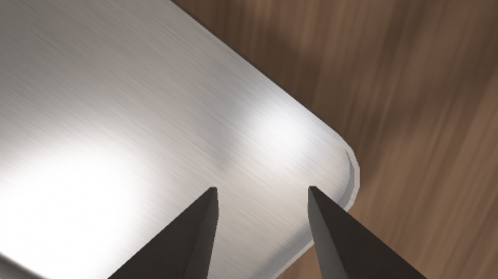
Looking through the wrist camera, the vertical separation between the gripper's forward line and the tray @ [90, 111] is 3.0 centimetres up.
The arm's lateral step to align the jaws with the tray @ [90, 111] is 7.0 centimetres left.
Along the gripper's pointing direction, the tray @ [90, 111] lies ahead of the fingertips by 1.6 centimetres.
To bring the fingertips to the spot at [104, 25], the gripper must move 5.8 centimetres left, 6.3 centimetres up and 1.4 centimetres forward.
